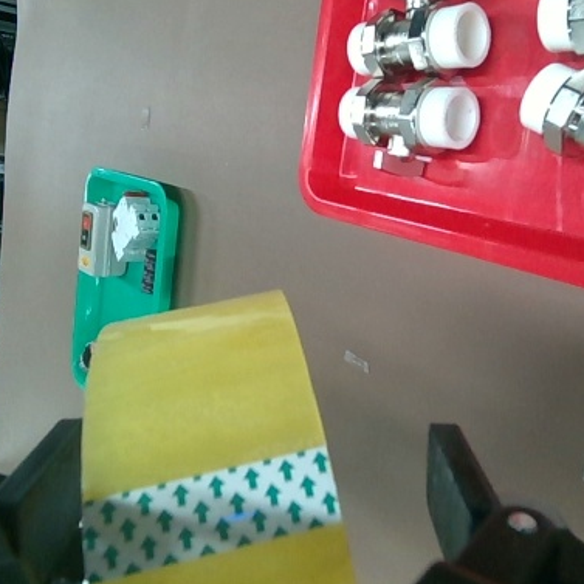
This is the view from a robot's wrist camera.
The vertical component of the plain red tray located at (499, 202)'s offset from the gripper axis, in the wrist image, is 1.7 in up.
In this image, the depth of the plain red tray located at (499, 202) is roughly 15.7 in.
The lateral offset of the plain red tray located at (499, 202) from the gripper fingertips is 5.6 in right.
